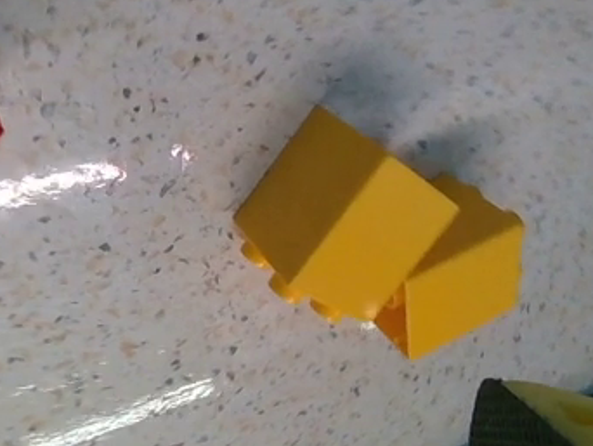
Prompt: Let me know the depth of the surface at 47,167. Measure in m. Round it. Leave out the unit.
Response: 0.15

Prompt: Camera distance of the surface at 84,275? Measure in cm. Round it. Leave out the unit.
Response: 17

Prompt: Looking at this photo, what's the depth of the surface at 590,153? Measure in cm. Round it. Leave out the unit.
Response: 25

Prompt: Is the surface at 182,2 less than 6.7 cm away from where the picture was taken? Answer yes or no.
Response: No

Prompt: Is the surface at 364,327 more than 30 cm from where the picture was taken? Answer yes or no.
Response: No

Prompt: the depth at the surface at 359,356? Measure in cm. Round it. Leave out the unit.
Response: 24

